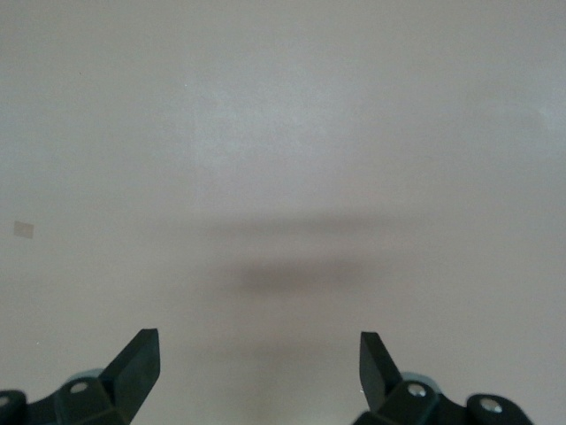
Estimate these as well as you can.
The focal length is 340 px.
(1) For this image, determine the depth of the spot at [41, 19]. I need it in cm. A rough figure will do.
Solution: 50 centimeters
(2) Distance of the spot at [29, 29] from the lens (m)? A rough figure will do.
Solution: 0.50 meters
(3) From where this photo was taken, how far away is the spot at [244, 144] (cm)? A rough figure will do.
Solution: 53 centimeters
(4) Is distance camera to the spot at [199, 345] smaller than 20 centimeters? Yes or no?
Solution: no
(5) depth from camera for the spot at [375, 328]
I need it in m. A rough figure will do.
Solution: 0.58 meters
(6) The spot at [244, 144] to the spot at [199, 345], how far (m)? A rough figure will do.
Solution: 0.34 meters
